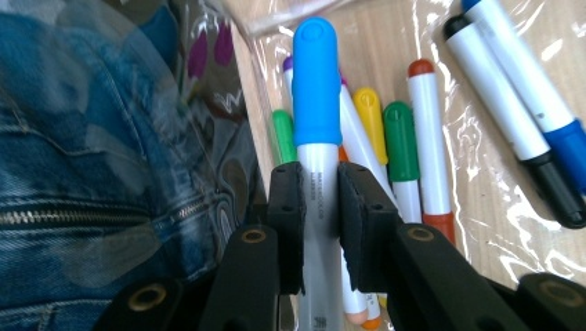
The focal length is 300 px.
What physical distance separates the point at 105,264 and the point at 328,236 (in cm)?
15.5

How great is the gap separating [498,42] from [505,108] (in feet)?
0.12

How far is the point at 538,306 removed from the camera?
0.173 feet

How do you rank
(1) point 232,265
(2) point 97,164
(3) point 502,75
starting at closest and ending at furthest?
(1) point 232,265 < (3) point 502,75 < (2) point 97,164

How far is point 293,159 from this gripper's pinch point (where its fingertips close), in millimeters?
72

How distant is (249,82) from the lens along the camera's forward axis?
0.20 metres

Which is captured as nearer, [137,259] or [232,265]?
[232,265]

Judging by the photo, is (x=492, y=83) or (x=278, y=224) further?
(x=492, y=83)

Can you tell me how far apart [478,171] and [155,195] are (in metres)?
0.23

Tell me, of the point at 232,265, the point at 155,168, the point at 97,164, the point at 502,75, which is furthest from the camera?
the point at 155,168

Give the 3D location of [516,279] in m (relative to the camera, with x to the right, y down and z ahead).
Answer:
(0.136, 0.070, 0.181)

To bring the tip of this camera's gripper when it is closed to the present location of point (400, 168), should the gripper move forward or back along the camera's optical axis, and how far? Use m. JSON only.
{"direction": "forward", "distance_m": 0.061}

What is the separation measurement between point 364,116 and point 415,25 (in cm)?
6.5

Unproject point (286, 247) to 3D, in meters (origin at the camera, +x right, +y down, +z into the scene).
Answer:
(-0.001, 0.021, 0.077)

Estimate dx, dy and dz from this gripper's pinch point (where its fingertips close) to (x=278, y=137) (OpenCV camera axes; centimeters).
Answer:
(-1.8, -2.4, 7.5)

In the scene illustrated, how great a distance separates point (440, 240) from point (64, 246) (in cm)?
18.4

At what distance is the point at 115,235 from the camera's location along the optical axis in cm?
19.0

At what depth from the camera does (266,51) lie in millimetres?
198

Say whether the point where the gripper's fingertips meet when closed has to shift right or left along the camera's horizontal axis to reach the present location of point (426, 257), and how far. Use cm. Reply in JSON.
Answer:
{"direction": "right", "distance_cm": 1.9}

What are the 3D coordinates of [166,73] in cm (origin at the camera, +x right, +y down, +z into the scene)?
(-11.2, -8.2, 26.6)

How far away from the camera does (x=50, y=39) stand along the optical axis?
0.780ft

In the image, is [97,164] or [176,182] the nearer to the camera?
[97,164]

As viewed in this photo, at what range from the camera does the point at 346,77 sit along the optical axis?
0.627ft

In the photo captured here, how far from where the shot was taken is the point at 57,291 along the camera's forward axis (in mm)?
161

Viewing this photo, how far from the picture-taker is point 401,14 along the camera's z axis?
0.18 meters

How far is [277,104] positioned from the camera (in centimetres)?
19.9

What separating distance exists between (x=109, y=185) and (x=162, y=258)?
0.07m
